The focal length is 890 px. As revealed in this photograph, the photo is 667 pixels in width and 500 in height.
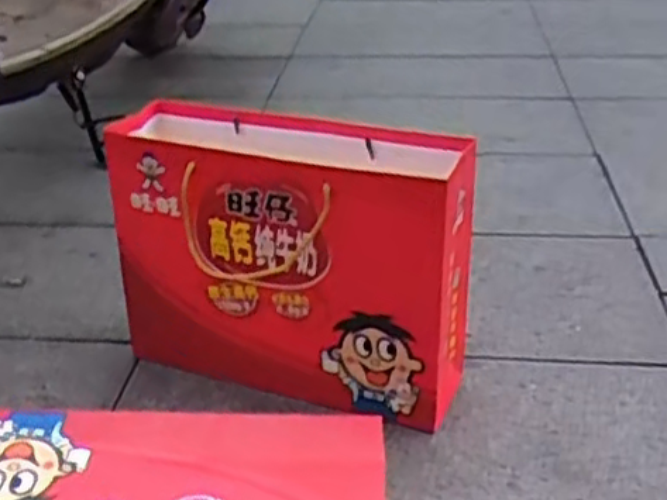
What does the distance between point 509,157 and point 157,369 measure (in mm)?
741

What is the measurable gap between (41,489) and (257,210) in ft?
1.006

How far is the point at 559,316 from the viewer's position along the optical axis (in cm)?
104.2

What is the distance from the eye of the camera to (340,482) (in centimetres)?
67.5

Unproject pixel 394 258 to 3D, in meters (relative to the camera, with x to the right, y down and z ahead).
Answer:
(0.055, 0.008, 0.812)

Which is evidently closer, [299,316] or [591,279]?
[299,316]

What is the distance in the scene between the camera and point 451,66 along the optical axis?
2002 mm

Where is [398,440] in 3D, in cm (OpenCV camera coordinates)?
(6.2, 18.1, 85.3)

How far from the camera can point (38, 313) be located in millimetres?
1047

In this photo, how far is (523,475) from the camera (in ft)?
2.686

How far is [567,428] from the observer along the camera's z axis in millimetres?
877

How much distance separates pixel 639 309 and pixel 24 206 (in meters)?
0.863

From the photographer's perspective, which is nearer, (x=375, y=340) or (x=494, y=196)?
(x=375, y=340)

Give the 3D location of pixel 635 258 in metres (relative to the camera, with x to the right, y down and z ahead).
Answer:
(0.393, 0.011, 1.177)

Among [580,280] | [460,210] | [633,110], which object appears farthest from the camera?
[633,110]

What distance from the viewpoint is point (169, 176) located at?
0.839m

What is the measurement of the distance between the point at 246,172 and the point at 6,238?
23.80 inches

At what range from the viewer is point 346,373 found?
0.875 m

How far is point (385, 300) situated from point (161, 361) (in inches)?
10.61

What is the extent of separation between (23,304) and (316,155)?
426 millimetres

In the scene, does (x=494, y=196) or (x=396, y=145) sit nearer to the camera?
(x=396, y=145)

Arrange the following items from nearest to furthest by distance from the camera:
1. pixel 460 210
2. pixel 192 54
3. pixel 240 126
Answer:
pixel 460 210
pixel 240 126
pixel 192 54

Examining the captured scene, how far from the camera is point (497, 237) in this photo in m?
1.233
